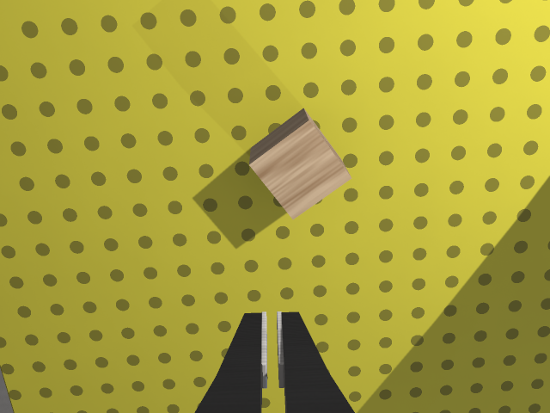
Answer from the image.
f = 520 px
Q1. What depth does the camera see pixel (491, 158) at?
A. 0.35 metres B. 0.16 metres C. 0.08 metres
A1. A.

Q2. closer one? the cube @ (298, 164) / pixel (517, 278)
A. the cube @ (298, 164) B. pixel (517, 278)
A2. A.

Q3. Is pixel (472, 216) out past 0.45 metres from the camera?
A. Yes B. No
A3. B.

Q4. Depth of pixel (40, 128) from the viewer?
A. 0.57 metres B. 0.33 metres
A4. B.

